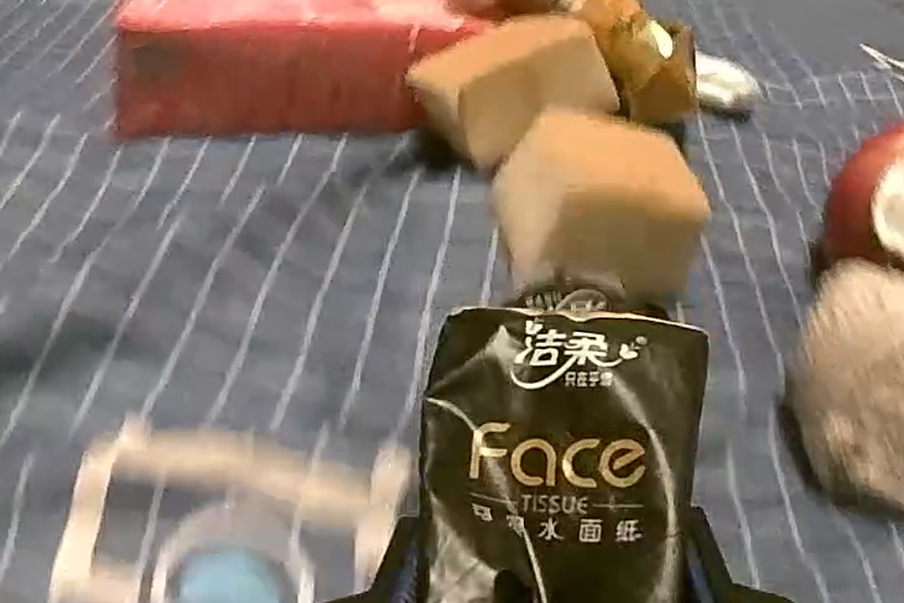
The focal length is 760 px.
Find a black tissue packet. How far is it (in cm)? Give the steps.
Position in the image: (556, 417)
Edge pixels: (421, 494), (686, 519)
Apparent span = √((686 − 421)² + (519 − 494)²) = 266 px
Physical span ≈ 4.3 cm
Distance from the camera = focal length × physical span ÷ apparent span = 760 × 4.3 ÷ 266 = 12.3 cm
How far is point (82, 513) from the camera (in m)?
0.12
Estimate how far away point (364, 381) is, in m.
0.16
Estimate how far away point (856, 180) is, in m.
0.21
